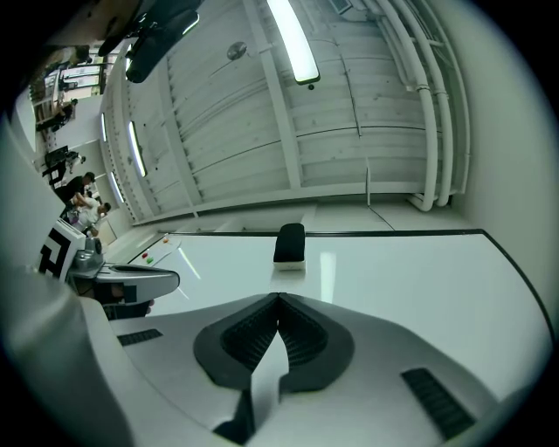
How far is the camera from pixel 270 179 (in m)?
1.501

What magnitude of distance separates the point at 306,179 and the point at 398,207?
968 mm

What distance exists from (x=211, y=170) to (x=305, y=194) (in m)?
1.400

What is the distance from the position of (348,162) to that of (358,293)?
1357mm

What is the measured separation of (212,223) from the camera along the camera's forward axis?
67.22 inches

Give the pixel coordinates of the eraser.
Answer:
(290, 244)

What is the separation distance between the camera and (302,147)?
4.031 ft

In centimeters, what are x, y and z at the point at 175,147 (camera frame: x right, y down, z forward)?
(-161.1, -121.1, 154.3)

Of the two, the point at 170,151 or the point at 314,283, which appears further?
the point at 170,151

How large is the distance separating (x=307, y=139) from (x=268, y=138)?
42.2 centimetres

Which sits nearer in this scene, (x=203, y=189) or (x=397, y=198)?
(x=397, y=198)

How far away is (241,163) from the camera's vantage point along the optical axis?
1517 mm

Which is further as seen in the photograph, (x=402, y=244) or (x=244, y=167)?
(x=244, y=167)

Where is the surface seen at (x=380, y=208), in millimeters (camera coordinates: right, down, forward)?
(912, -164, 1020)

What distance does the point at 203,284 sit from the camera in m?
0.235

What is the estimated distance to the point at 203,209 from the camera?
6.084ft

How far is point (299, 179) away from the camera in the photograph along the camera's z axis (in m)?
1.205

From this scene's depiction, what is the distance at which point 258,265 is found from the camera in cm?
25.6
